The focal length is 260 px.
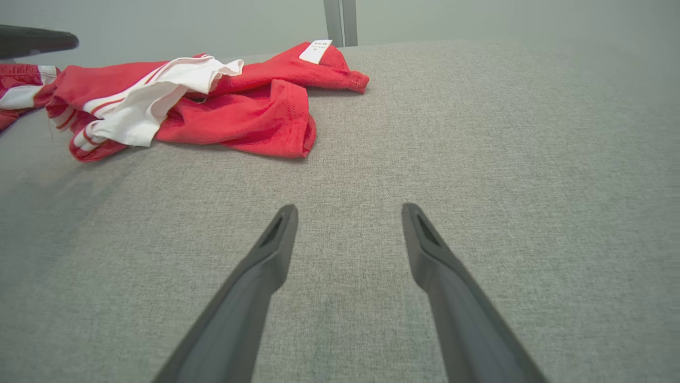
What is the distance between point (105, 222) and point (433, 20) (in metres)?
0.741

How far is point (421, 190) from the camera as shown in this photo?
0.619ft

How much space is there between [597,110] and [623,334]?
7.97 inches

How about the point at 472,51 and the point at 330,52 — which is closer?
the point at 330,52

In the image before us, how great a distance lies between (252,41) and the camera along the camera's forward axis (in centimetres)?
68.5

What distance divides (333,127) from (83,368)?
0.242 meters

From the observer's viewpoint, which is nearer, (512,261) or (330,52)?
(512,261)

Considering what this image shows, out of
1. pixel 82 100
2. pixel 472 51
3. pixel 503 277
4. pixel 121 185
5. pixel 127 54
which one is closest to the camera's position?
pixel 503 277

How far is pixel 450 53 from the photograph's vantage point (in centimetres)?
33.8

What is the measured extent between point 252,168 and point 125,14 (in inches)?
30.51

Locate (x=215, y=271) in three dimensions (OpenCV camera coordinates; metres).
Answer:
(-0.080, 0.052, 0.168)

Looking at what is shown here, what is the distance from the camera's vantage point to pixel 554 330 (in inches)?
5.26

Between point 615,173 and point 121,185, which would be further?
point 121,185

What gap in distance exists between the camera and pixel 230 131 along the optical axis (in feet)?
0.727

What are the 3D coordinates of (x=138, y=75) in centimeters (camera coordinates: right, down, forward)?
(-23.0, -13.1, 29.1)

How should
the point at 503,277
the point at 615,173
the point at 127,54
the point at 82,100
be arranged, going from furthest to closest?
the point at 127,54 → the point at 82,100 → the point at 615,173 → the point at 503,277

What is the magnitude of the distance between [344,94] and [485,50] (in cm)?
21.3

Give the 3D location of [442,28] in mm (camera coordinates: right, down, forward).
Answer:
(257, -402, 643)

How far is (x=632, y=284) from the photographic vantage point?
0.141 meters

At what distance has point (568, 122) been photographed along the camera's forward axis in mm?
223

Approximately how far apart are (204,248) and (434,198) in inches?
6.40

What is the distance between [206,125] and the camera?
0.227 m

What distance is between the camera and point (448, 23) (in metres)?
0.631
